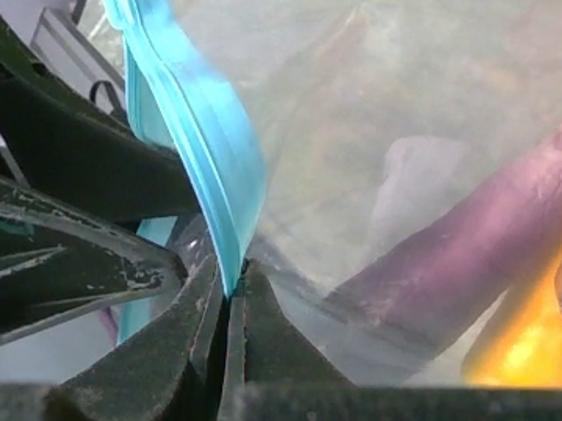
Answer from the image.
- Please report the distance between the lens and the surface at (83, 174). A rough figure will do.
- roughly 25 cm
- Need depth of the surface at (432, 304) from the camera. A rough figure will do.
- roughly 26 cm
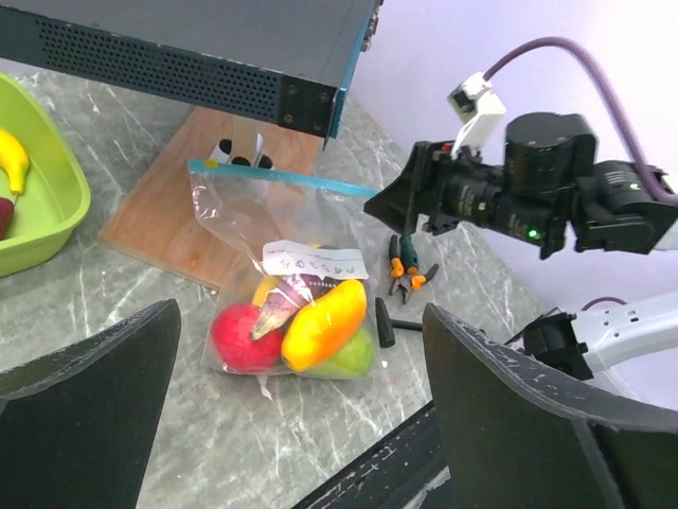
- Please report the distance between the lens and the surface at (230, 351). A rough figure will do.
- roughly 45 cm
- Need depth of the surface at (438, 385) from the camera. A rough figure will do.
- roughly 13 cm
